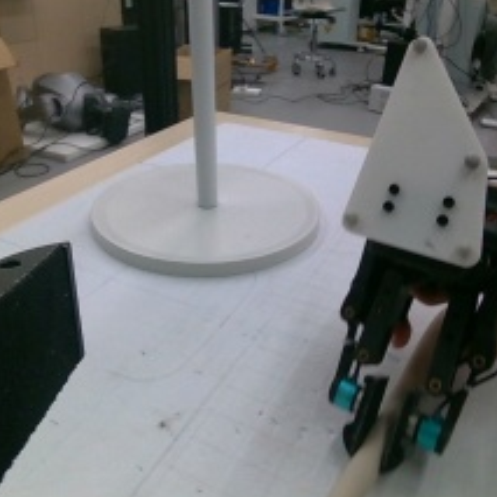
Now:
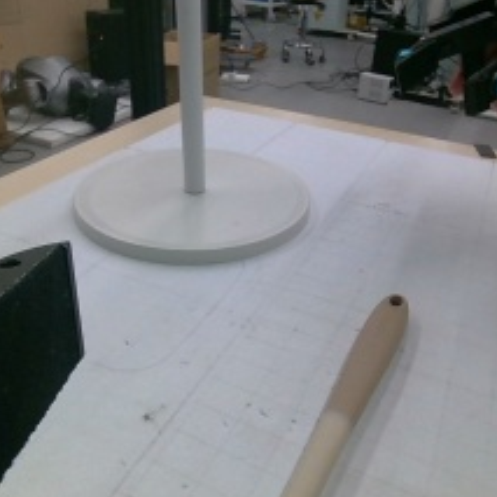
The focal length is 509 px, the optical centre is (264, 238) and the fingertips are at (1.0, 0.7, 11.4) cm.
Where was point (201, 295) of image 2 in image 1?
[215, 306]
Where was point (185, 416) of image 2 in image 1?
[199, 424]
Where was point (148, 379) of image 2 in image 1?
[164, 388]
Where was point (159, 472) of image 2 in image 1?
[175, 477]
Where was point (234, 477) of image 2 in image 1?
[247, 483]
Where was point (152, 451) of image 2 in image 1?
[168, 457]
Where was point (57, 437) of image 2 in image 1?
[77, 443]
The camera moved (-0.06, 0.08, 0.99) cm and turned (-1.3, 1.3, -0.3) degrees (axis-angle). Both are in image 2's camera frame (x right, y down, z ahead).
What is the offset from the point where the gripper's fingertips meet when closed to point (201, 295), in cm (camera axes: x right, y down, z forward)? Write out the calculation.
Same point in image 1: (215, 306)
Lens distortion: small
Without the rotation = (215, 306) rotated by (1.3, -1.3, 0.3) degrees = (203, 294)
Parallax in x = 203 - 201 = 2 px, too small to triangulate
Depth: about 34.7 cm
Right of the camera = (x - centre x) * depth / focal length = (201 - 264) * 34.7 / 509 = -4.3 cm
Down from the camera = (y - centre y) * depth / focal length = (295 - 238) * 34.7 / 509 = 3.9 cm
From the fingertips = (right, down, depth) - fingertips = (-4.3, 3.9, 34.7) - (1.0, 0.7, 11.4) = (-5.3, 3.2, 23.3) cm
Between the fingers? no
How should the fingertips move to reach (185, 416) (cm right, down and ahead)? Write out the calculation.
Same point in image 1: (199, 424)
Lens distortion: small
Without the rotation = (199, 424) rotated by (1.3, -1.3, 0.3) degrees = (187, 411)
Parallax in y = 411 - 416 = -5 px, too small to triangulate
Depth: about 26.0 cm
Right of the camera = (x - centre x) * depth / focal length = (185 - 264) * 26.0 / 509 = -4.0 cm
Down from the camera = (y - centre y) * depth / focal length = (416 - 238) * 26.0 / 509 = 9.1 cm
From the fingertips = (right, down, depth) - fingertips = (-4.0, 9.1, 26.0) - (1.0, 0.7, 11.4) = (-5.0, 8.4, 14.6) cm
Between the fingers? no
